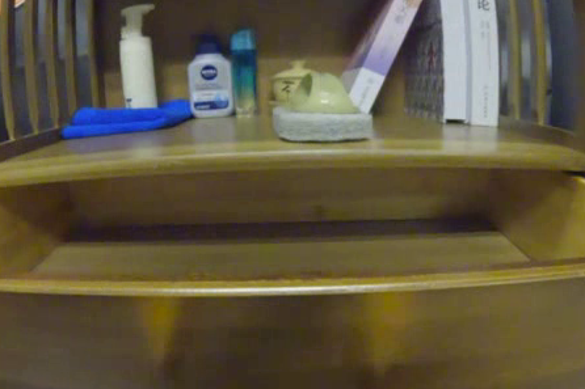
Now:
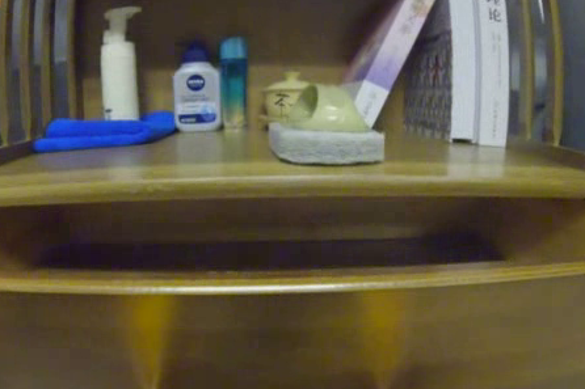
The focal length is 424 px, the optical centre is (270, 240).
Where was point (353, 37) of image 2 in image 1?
[354, 28]
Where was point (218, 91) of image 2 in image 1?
[230, 79]
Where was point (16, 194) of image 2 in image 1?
[52, 172]
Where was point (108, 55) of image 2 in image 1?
[126, 49]
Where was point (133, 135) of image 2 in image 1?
[152, 121]
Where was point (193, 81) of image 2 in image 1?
[206, 71]
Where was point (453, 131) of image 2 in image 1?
[446, 112]
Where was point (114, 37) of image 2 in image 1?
[131, 32]
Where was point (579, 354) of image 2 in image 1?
moved
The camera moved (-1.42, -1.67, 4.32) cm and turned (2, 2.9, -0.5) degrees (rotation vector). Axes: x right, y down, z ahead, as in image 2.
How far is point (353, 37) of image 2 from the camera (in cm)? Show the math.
Match in image 1: (354, 28)
Lens distortion: too large to triangulate
Depth by eye ≈ 51.3 cm
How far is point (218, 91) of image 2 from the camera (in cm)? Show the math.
Match in image 1: (230, 79)
Lens distortion: too large to triangulate
Depth by eye ≈ 51.4 cm
